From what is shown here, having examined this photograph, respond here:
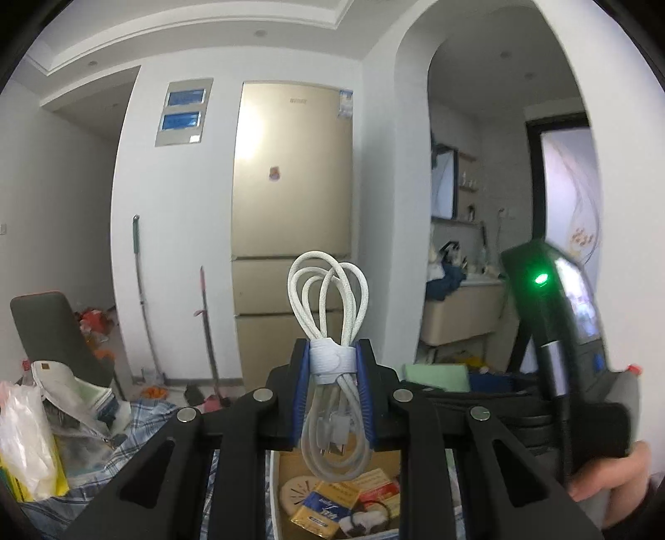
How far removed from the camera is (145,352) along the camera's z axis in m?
1.379

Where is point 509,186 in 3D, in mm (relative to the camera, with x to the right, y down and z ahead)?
(1471, -779, 1648)

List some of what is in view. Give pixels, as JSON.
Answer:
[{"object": "coiled white cable", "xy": [331, 308]}]

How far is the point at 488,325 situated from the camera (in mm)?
1617

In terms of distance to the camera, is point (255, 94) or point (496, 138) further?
point (496, 138)

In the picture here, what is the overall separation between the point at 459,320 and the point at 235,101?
2030 mm

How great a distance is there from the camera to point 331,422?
4.33 inches

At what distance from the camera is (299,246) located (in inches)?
42.02

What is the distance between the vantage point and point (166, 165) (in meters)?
1.220

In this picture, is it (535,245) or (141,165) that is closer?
(535,245)

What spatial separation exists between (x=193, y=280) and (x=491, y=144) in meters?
2.609

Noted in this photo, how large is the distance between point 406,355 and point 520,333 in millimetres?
1082

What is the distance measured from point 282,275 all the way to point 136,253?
3.424 ft

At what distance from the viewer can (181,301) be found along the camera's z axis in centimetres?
141.2

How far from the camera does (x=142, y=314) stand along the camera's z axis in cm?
133.1

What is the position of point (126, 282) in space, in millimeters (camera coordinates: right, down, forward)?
(-1339, 13, 1268)

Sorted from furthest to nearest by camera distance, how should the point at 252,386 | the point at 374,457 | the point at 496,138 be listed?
the point at 496,138 → the point at 252,386 → the point at 374,457

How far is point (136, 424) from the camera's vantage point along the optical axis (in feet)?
0.920
